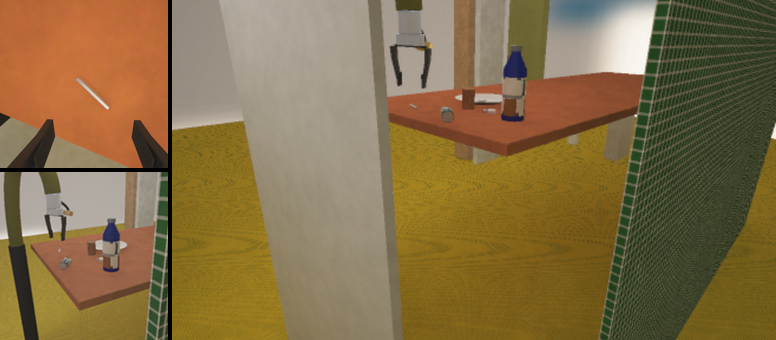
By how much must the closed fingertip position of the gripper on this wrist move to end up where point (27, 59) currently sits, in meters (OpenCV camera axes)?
(-0.087, -0.078, 0.054)

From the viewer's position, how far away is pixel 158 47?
0.16 m

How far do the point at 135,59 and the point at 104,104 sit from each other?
0.245 feet

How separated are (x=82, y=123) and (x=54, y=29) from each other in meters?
0.14

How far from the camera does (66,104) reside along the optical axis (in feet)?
0.64

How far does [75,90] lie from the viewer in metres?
0.19

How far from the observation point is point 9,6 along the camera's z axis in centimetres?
16.0

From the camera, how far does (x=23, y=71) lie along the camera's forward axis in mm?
185

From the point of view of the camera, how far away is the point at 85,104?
19.2 cm

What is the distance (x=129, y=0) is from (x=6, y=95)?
213 mm

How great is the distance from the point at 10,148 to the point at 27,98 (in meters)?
0.39

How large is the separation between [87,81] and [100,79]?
1.9 centimetres

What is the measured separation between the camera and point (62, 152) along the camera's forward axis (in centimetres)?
54.6

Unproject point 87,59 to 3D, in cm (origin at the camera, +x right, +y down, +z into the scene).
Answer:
(0.5, -3.2, 17.0)

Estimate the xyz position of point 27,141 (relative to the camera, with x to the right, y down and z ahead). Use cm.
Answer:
(-22.6, 23.1, 52.6)

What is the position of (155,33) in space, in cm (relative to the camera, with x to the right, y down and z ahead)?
(8.7, -6.2, 15.1)

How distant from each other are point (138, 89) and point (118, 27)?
87 millimetres

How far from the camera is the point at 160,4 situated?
0.464 feet

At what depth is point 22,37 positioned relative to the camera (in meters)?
0.17
